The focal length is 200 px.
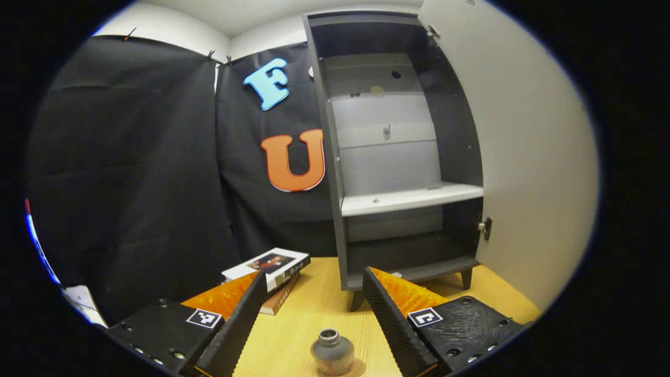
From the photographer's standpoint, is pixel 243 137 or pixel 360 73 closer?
pixel 360 73

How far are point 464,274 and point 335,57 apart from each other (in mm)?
933

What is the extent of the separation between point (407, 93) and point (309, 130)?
0.45 metres

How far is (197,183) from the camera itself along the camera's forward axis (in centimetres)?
70.5

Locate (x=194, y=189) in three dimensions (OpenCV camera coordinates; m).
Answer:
(-0.613, 0.006, 0.690)

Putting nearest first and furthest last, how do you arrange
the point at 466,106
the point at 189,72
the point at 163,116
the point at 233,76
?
the point at 466,106 → the point at 163,116 → the point at 189,72 → the point at 233,76

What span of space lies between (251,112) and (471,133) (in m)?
0.94

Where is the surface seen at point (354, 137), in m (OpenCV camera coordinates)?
(0.068, -0.195, 0.630)

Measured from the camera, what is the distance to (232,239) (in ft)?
2.77

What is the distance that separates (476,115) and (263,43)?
122.8 centimetres

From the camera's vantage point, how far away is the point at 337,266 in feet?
2.38

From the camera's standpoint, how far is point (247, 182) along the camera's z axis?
2.802ft

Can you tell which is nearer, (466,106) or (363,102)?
(466,106)

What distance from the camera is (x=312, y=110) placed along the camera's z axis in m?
0.82

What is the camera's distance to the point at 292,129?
0.83 m

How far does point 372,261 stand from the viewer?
0.48m

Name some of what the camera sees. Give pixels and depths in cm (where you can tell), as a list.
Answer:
- cabinet (399, 148): 62.2 cm
- table (289, 336)
- coaster (351, 374)
- bottle (332, 351)

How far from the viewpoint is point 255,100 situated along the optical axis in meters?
0.84
